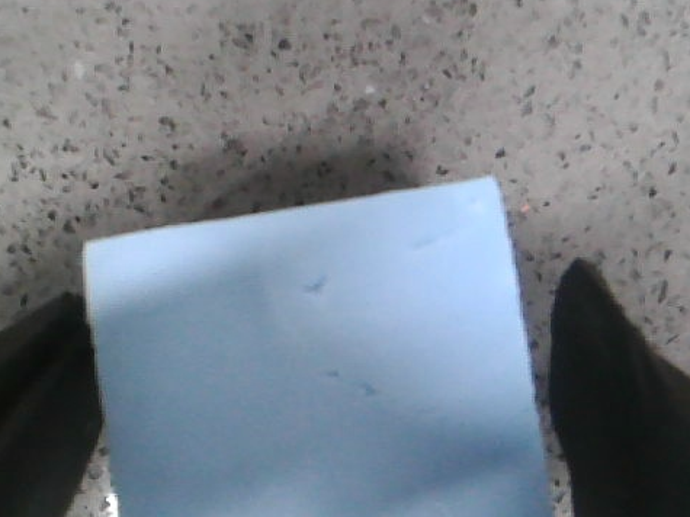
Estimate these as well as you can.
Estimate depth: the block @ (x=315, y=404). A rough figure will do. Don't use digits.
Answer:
Ten centimetres
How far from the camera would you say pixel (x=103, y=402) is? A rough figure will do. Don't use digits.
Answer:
Ten centimetres
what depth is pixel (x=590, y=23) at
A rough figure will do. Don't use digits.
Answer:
Sixteen centimetres
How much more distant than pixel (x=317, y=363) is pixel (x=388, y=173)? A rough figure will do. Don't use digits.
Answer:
Six centimetres
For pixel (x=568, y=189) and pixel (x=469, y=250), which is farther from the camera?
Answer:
Pixel (x=568, y=189)
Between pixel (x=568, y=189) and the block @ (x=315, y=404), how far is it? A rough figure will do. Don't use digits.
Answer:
Nine centimetres
